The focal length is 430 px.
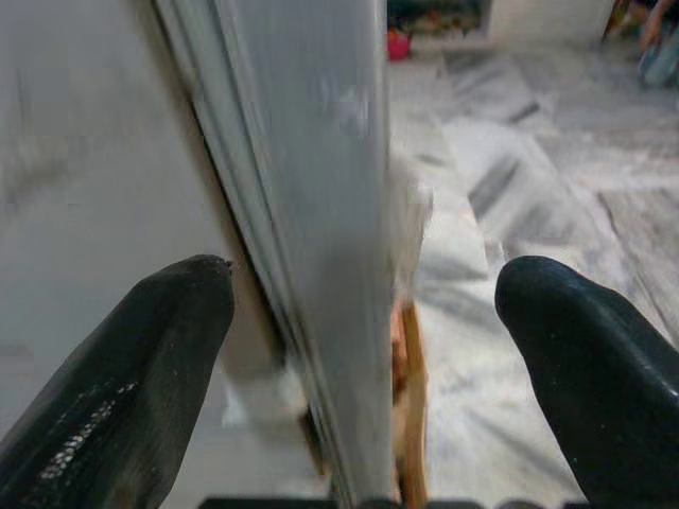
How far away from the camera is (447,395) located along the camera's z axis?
2.836 feet

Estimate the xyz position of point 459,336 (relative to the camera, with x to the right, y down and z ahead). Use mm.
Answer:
(258, 184, 951)

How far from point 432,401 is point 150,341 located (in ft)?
2.846

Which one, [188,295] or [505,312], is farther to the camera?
[505,312]

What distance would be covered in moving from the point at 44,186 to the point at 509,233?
1.200 meters

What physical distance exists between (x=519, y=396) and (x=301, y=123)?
0.902 metres

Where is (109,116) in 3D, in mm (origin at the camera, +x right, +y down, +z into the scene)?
(-42, -25, 78)

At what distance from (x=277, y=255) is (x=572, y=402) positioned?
69mm

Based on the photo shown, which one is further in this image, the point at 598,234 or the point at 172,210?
the point at 598,234

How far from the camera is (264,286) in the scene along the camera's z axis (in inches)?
4.59

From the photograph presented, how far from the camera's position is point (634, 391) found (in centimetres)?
6.2

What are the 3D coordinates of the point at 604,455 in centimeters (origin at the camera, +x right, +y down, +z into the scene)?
(4.0, 3.1, 6.6)

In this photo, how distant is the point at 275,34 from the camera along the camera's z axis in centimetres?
7.3

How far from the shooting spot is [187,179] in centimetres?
9.0

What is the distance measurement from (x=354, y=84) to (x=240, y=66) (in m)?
0.023

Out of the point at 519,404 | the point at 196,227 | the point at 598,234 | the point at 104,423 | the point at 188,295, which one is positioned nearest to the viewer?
the point at 104,423

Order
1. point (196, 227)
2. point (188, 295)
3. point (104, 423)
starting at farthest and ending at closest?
point (196, 227) > point (188, 295) > point (104, 423)

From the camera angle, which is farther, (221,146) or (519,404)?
(519,404)

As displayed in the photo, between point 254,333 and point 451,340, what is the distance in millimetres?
876

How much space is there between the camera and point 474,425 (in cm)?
82.1

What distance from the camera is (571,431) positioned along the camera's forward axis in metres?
0.074

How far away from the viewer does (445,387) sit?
0.875 meters

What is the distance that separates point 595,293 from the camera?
7.3cm
